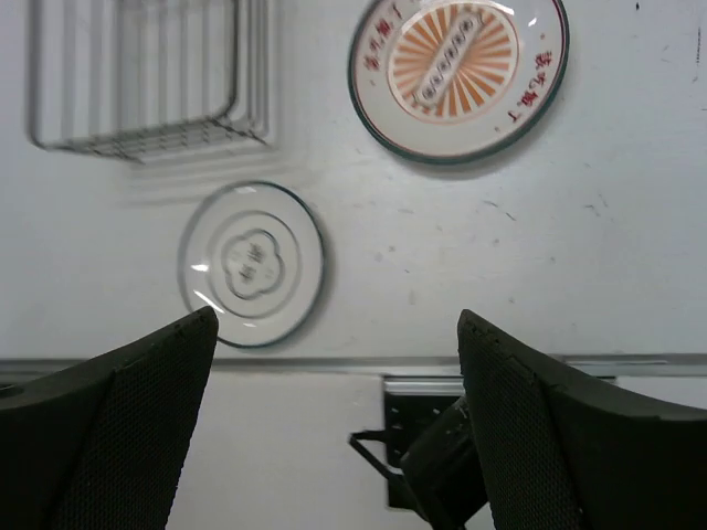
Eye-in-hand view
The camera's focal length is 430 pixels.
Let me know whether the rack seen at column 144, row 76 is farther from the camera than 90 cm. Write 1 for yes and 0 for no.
0
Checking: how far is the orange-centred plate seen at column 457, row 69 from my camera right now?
41.3 cm
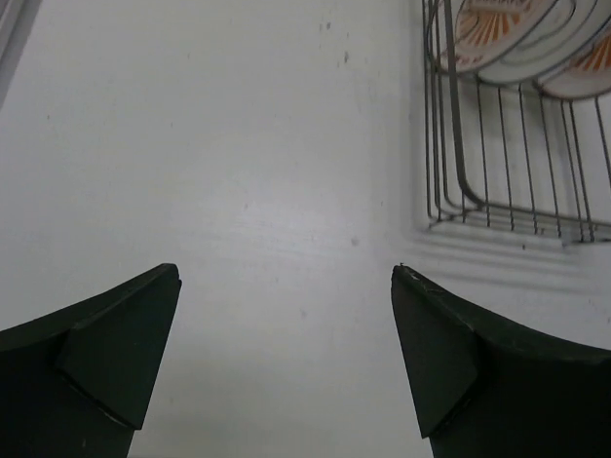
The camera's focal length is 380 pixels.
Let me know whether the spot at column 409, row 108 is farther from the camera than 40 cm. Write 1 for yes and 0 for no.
1
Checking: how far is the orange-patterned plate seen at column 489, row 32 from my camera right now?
41.4 cm
